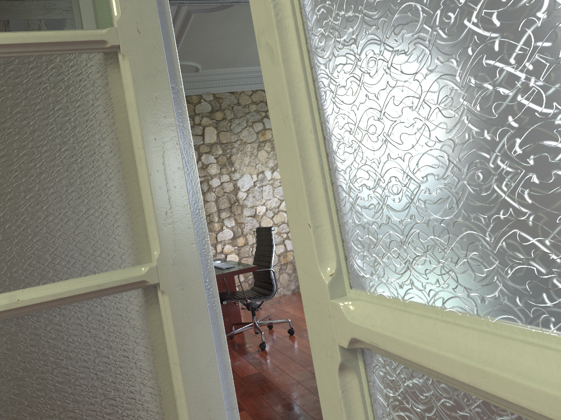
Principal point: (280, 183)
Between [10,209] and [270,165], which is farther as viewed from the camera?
[270,165]

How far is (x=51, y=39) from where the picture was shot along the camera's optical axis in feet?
2.73

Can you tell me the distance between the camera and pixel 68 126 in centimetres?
84

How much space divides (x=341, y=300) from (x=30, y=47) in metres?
0.75

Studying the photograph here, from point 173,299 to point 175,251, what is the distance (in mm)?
86

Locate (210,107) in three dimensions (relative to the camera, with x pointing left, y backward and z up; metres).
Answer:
(0.92, -6.32, 0.98)

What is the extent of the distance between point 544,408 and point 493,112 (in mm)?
114

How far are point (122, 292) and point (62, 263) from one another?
11 centimetres

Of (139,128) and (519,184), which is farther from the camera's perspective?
(139,128)

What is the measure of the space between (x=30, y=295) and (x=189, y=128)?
39cm

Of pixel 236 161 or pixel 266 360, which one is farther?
pixel 236 161

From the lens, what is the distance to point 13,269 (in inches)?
31.2

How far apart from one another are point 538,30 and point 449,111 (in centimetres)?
5

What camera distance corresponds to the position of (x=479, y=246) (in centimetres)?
22

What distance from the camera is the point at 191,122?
20.4ft

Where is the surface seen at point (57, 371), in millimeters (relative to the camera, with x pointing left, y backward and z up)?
(368, -801, -312)

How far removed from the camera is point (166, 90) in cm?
89

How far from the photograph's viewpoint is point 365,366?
336 mm

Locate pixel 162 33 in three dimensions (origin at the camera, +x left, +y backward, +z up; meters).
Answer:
(0.22, -0.91, 0.28)

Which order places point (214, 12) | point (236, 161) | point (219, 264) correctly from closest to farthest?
1. point (214, 12)
2. point (219, 264)
3. point (236, 161)

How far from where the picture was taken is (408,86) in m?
0.25

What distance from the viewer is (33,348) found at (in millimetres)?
791

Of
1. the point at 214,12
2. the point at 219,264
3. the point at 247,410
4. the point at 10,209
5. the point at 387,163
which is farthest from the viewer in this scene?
the point at 219,264
